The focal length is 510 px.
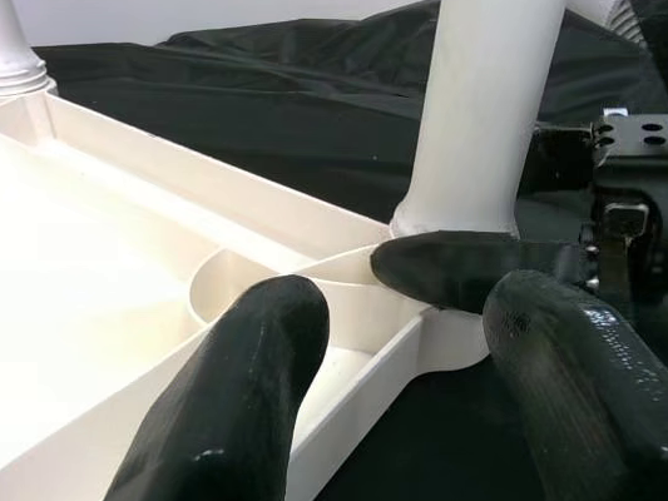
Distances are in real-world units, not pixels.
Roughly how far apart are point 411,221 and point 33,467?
0.447 feet

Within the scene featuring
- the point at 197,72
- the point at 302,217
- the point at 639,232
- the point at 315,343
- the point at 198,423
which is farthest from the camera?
the point at 197,72

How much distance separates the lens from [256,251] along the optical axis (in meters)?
0.239

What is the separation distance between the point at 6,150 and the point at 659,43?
338mm

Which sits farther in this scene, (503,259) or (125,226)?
(125,226)

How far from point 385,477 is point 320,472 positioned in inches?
1.11

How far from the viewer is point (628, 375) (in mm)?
60

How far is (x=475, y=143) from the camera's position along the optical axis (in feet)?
0.529

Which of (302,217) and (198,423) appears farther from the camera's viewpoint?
(302,217)

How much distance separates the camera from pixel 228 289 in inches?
8.77

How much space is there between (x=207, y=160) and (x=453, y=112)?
138 millimetres

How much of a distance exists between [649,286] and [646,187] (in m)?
0.031

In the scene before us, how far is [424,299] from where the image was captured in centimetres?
16.5

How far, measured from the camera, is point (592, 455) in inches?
2.32

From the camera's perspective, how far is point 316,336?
9.2 cm

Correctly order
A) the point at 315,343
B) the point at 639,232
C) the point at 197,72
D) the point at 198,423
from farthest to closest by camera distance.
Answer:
1. the point at 197,72
2. the point at 639,232
3. the point at 315,343
4. the point at 198,423

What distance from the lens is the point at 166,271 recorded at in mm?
245

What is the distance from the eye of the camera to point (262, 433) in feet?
0.205

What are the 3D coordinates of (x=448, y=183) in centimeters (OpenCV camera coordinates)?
(3.9, -2.3, 17.1)

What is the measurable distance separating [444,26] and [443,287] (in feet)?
0.262

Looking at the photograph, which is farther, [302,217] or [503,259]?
[302,217]

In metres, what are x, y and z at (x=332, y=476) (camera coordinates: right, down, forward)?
(0.000, 0.072, 0.160)

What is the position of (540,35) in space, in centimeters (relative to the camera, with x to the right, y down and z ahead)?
(6.0, -6.3, 14.5)
